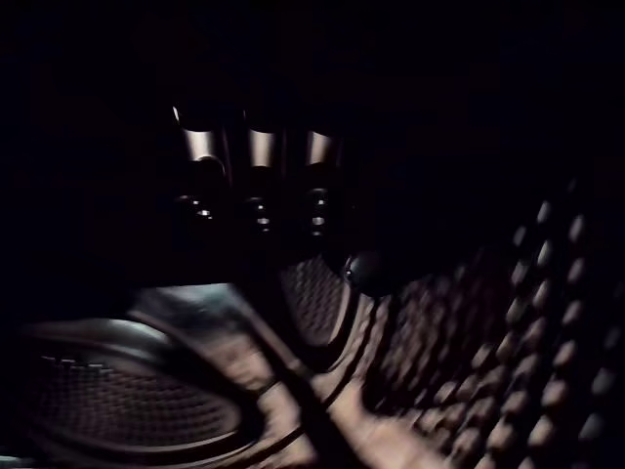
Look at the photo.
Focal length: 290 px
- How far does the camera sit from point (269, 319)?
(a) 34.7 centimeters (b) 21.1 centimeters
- b
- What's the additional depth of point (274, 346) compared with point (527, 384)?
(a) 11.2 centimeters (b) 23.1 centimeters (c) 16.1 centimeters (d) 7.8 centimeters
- a
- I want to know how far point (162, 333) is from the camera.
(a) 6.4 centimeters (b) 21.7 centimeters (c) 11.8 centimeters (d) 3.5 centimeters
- b
